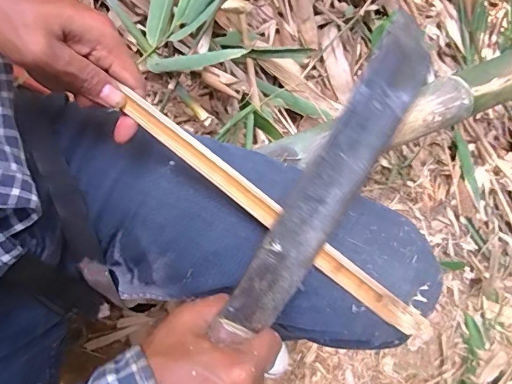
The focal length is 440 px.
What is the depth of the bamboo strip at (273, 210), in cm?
32.3
